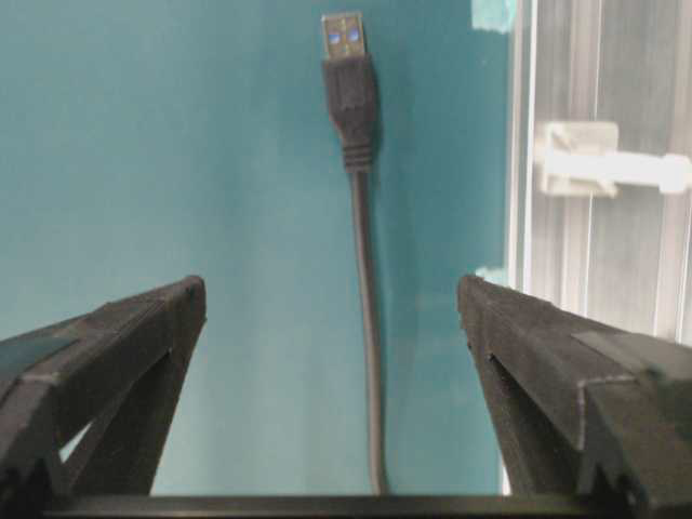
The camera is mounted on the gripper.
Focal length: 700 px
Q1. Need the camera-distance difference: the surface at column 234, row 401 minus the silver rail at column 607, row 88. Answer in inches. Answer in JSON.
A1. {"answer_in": 1.9}

